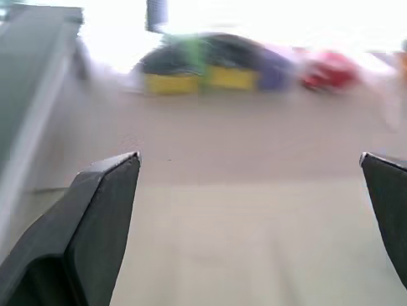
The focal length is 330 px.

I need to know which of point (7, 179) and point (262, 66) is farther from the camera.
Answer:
point (262, 66)
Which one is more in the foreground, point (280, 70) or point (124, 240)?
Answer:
point (124, 240)
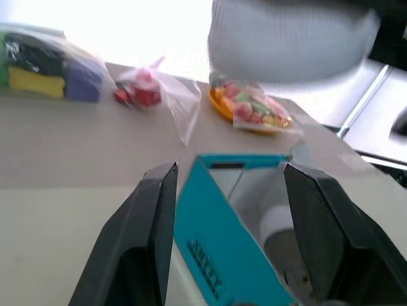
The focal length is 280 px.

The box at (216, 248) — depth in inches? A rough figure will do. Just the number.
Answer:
9
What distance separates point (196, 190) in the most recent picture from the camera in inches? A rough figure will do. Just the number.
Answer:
10
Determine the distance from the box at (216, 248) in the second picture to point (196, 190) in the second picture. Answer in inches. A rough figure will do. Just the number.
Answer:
2
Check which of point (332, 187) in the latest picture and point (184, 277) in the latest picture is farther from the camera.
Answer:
point (184, 277) in the latest picture
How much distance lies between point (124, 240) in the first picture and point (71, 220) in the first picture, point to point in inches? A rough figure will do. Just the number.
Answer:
1
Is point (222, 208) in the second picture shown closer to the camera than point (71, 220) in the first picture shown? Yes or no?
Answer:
no
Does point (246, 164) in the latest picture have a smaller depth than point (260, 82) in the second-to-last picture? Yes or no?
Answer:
yes
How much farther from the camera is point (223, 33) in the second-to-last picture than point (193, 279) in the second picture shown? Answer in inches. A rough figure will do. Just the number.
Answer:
8
